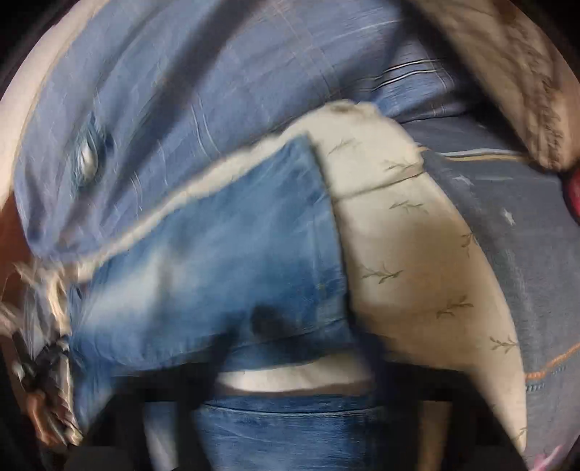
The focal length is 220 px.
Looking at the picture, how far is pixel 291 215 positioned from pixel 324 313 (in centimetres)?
7.9

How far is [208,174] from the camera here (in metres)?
0.240

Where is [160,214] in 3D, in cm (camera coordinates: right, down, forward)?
(-18.1, -5.4, 26.1)

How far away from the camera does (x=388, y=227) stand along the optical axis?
149 millimetres

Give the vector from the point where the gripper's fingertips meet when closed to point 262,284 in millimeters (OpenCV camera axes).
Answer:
(-23, -14, 30)

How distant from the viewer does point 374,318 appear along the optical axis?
13.0 cm

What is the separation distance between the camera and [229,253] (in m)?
0.184

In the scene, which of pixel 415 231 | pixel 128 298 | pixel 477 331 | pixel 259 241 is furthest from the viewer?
pixel 128 298

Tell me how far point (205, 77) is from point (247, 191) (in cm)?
15.5

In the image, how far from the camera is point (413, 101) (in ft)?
0.607

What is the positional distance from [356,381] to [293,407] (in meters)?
0.043

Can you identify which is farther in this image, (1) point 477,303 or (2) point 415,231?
(2) point 415,231

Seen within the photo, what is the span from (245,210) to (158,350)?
0.155 metres

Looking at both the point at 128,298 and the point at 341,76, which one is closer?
the point at 341,76

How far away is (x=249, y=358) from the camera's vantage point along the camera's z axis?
138 millimetres

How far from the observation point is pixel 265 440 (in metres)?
0.106

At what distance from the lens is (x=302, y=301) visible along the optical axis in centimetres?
14.2

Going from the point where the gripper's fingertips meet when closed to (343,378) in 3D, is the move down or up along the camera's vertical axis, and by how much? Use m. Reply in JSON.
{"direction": "down", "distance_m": 0.040}

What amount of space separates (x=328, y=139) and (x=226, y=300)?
0.163 m

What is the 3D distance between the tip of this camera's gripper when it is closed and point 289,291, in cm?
2.3

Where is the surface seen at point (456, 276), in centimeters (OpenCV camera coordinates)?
(10.9, 1.5, 12.0)

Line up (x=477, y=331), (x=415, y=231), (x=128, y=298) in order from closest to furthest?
(x=477, y=331) < (x=415, y=231) < (x=128, y=298)

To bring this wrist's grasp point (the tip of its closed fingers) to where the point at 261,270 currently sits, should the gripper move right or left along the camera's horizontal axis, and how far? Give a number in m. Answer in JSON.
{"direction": "left", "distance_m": 0.025}

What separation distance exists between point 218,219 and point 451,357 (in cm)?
22.4

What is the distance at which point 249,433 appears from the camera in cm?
11.1

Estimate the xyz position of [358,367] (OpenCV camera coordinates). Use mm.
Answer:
(40, 69, 120)
